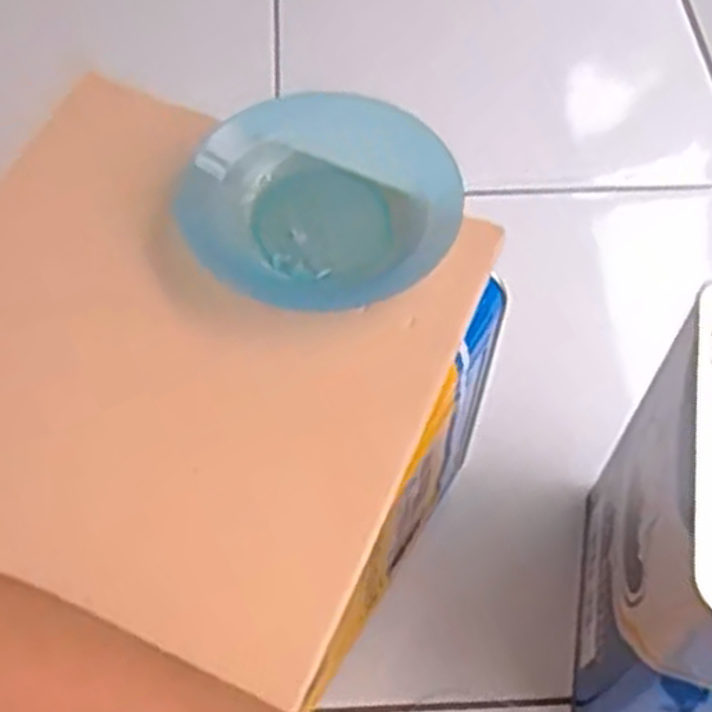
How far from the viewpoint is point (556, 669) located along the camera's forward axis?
610 mm

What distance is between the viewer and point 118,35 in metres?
1.16

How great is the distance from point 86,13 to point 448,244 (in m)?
0.84

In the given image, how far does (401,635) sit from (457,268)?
0.27 metres

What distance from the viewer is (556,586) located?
2.079 feet

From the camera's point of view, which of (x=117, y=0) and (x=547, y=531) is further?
(x=117, y=0)

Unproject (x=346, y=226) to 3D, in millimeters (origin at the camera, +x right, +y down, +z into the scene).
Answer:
(-4, -63, 468)

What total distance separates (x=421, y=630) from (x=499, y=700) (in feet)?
0.20

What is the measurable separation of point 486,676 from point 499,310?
0.802 ft

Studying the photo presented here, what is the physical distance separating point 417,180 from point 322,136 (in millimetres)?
53

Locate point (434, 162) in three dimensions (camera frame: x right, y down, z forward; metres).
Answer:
(0.038, -0.094, 0.470)

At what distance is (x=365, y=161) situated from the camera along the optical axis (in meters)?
0.48

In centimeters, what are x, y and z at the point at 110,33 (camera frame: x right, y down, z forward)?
(-29.9, -39.2, 115.6)

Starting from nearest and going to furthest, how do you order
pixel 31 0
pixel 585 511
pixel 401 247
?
1. pixel 401 247
2. pixel 585 511
3. pixel 31 0

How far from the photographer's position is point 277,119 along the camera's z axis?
1.565 ft

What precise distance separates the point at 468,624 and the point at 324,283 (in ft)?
0.90

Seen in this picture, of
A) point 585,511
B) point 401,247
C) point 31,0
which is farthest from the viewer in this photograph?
point 31,0

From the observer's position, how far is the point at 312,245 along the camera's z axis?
0.46m

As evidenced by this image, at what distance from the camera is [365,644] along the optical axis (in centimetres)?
60.2

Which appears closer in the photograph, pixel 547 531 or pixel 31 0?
pixel 547 531

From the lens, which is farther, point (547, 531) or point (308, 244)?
point (547, 531)

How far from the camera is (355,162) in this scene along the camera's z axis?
480 millimetres

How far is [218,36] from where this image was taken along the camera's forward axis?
4.016 feet
